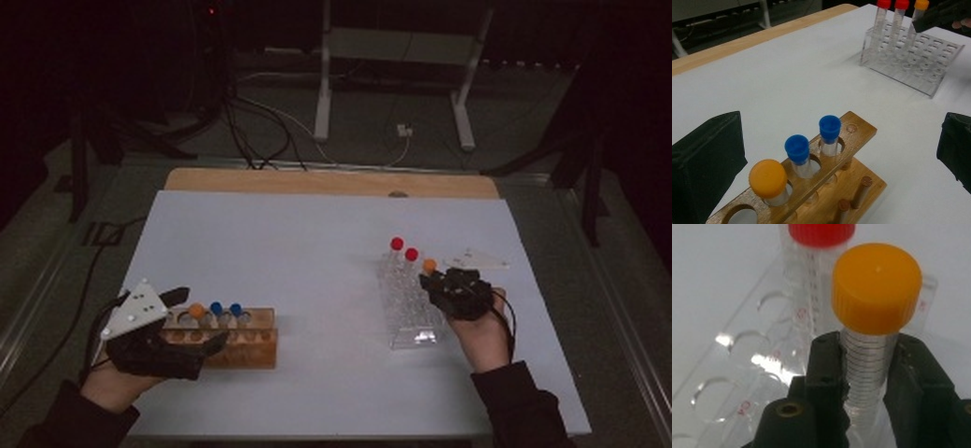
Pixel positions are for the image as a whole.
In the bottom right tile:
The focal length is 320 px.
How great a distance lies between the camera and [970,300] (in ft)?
0.78

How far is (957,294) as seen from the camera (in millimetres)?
240

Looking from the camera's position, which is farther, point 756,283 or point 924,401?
point 756,283

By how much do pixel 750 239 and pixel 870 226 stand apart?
10.6cm

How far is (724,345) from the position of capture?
21.8cm

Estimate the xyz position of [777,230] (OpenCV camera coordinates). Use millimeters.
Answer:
(-39, -94, 288)

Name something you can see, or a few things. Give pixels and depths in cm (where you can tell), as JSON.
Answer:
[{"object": "orange-capped tube", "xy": [877, 289], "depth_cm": 6.1}, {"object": "clear plastic rack", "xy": [734, 366]}]

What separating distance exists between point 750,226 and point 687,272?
0.07 meters

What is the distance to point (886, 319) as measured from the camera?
0.205ft

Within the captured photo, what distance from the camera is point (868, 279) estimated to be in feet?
0.21

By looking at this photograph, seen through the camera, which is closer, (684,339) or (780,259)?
(684,339)

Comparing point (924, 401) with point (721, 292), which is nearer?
point (924, 401)

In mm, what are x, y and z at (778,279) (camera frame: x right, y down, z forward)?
(-33, -44, 253)

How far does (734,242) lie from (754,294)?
0.07 m

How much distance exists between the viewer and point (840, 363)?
0.280 ft

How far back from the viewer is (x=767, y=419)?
67 mm

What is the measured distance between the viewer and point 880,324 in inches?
2.51

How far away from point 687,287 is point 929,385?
225 mm
